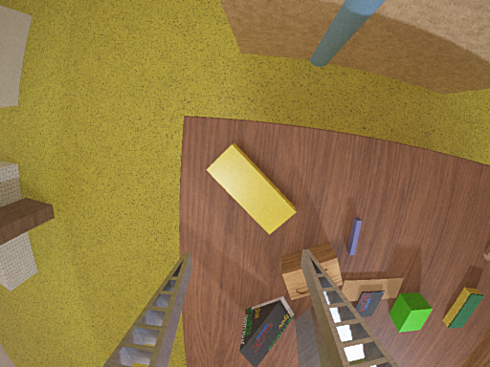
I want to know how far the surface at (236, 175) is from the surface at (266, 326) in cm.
~25.8 cm.
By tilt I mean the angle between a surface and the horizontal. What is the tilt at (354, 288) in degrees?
~0 degrees.
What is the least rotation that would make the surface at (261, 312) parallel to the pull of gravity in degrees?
~0 degrees.
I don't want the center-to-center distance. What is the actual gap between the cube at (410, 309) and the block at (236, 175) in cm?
~29.8 cm.
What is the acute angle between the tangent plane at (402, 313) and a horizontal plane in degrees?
~90 degrees.
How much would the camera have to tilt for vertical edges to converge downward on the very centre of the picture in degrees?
~14 degrees.
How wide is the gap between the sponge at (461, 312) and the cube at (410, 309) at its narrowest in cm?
~13.8 cm.
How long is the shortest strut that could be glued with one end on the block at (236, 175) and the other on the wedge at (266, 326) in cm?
~13.9 cm.
